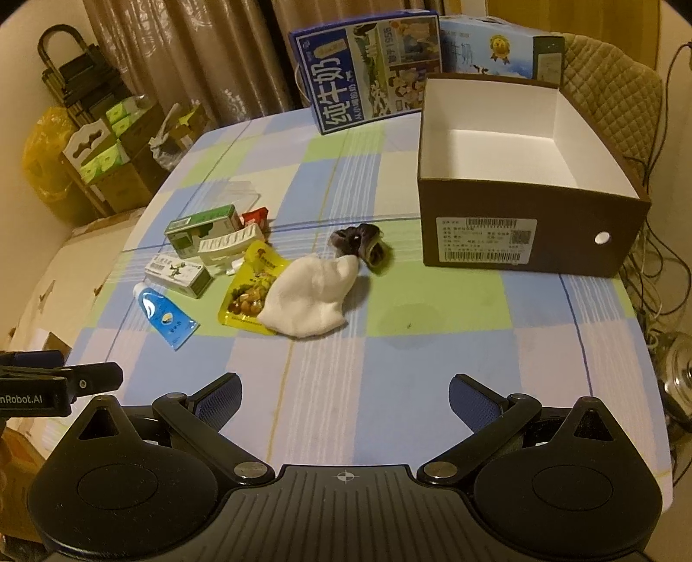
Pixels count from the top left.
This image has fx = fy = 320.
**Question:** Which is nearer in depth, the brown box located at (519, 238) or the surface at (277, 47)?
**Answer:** The nearer one is the brown box located at (519, 238).

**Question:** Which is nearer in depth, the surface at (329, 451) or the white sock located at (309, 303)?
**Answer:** The nearer one is the surface at (329, 451).

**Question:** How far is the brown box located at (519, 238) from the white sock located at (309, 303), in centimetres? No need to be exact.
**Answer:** My estimate is 22 cm.

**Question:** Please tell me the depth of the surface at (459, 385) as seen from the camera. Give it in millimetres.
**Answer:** 115 mm or so.

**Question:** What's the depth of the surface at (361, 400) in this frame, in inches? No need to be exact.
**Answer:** The surface at (361, 400) sits about 11 in away.

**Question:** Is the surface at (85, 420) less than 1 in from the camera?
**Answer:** no

